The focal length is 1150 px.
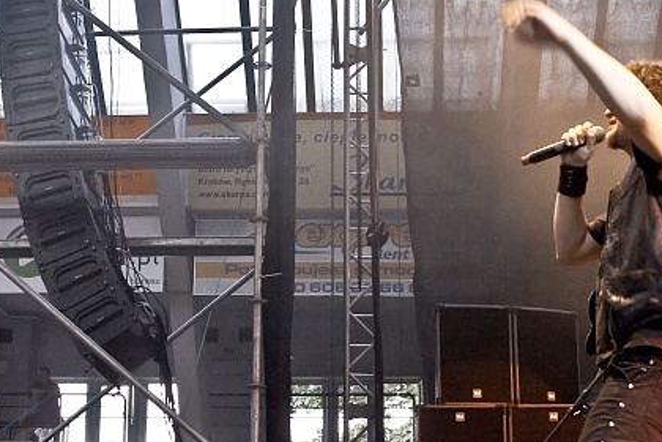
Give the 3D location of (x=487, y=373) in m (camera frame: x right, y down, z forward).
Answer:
(0.83, 0.81, 6.09)

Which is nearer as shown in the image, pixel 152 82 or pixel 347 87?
pixel 347 87

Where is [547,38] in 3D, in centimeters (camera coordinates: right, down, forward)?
(36, -30, 194)

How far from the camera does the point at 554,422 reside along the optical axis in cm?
592

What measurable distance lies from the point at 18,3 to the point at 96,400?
2113 millimetres

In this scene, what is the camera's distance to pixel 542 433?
5.91 meters

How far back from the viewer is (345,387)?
6415 millimetres

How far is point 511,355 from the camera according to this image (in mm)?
6119

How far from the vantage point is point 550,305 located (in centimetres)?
678

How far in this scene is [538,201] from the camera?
271 inches

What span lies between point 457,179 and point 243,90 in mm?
6932

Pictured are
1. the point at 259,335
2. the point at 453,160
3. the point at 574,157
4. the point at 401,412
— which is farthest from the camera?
the point at 401,412

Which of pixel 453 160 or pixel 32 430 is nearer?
pixel 453 160

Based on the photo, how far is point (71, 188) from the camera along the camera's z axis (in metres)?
5.96

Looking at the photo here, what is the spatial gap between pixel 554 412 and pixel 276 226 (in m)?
1.78

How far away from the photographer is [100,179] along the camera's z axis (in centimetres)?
686

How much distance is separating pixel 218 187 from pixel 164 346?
250 inches

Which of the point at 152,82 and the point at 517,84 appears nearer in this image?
the point at 517,84

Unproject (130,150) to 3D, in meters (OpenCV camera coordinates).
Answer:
(-0.88, -0.31, 5.01)

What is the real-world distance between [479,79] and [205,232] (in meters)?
6.17

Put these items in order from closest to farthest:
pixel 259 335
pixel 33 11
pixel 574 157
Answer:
pixel 574 157, pixel 259 335, pixel 33 11

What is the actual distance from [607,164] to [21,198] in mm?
3411

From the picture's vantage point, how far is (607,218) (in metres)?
2.39
